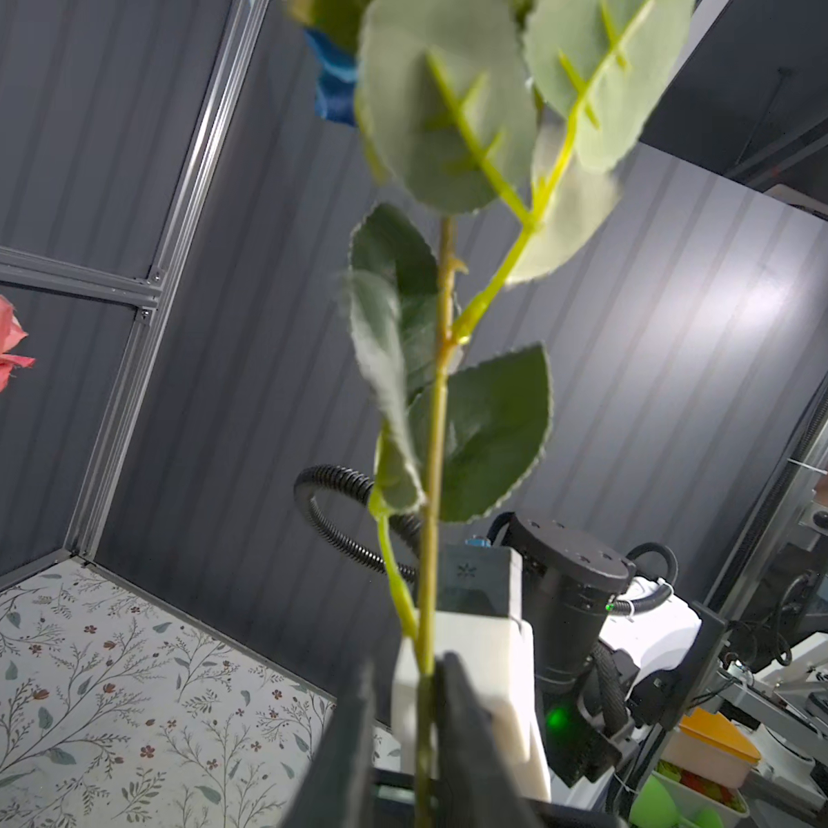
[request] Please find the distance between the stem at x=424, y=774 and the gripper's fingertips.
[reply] about 1.1 inches
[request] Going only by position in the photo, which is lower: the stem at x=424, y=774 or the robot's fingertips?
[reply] the stem at x=424, y=774
